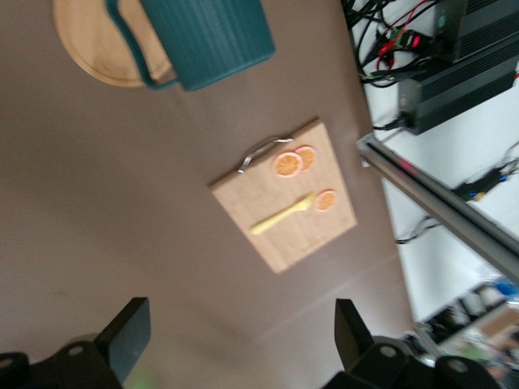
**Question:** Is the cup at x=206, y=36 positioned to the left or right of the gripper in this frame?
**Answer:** left

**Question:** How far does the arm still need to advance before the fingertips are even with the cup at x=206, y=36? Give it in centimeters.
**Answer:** 6.4 cm

